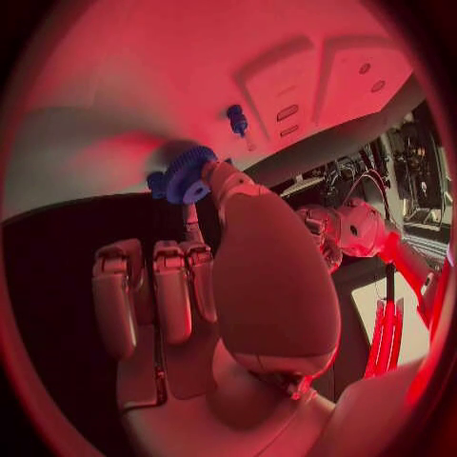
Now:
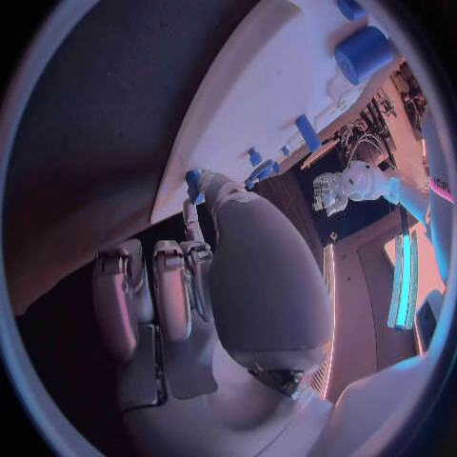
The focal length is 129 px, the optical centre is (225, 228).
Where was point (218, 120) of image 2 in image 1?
out of view
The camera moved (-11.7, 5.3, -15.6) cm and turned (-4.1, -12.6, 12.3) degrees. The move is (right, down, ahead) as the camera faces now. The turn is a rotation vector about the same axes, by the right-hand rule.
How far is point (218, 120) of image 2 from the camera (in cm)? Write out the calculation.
In image 1: out of view, so can't triangulate
Estimated depth ~ 6.7 cm
